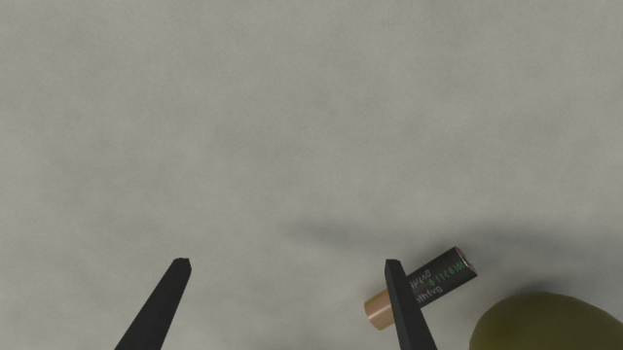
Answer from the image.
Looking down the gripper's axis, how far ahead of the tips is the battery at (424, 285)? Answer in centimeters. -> 1.5 cm
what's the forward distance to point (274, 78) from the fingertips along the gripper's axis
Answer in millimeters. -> 27 mm
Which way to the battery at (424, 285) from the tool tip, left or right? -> right
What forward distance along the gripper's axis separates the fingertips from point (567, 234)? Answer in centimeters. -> 2.9 cm
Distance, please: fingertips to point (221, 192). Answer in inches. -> 1.6 in
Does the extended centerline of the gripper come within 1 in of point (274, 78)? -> no
